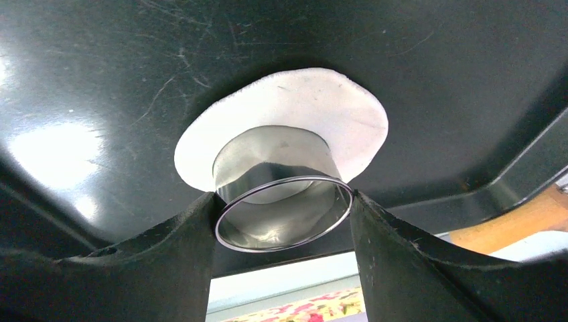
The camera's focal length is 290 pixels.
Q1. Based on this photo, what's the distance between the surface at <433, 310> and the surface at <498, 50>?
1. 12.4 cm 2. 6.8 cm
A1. 1

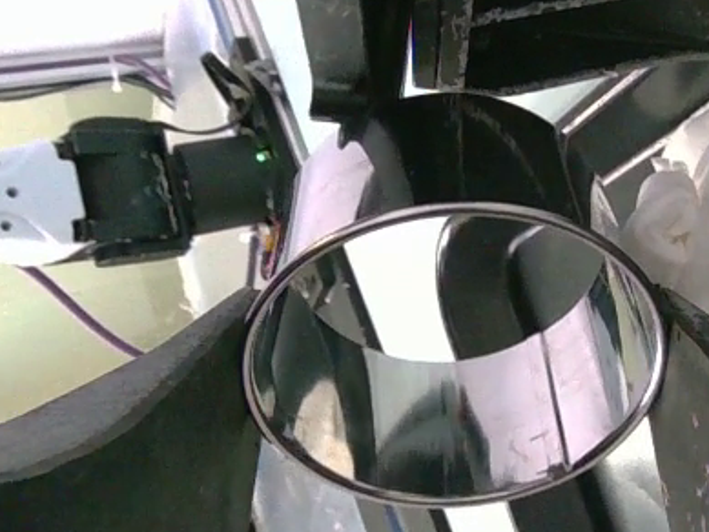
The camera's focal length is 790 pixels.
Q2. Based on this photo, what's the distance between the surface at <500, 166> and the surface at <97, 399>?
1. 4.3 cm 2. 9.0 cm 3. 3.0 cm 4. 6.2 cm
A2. 4

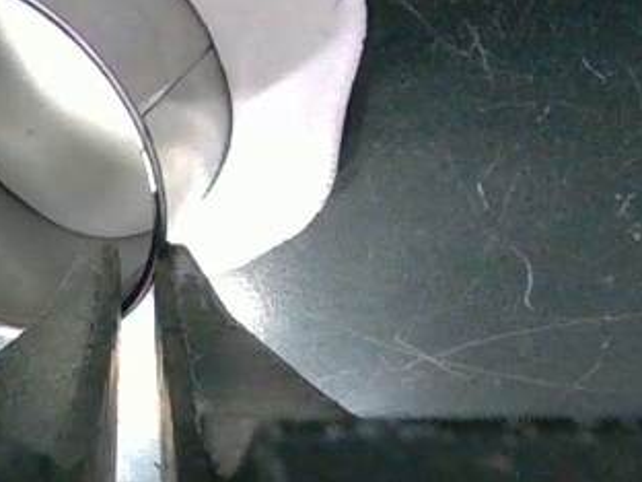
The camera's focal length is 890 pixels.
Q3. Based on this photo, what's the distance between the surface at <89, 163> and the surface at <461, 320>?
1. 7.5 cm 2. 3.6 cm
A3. 1

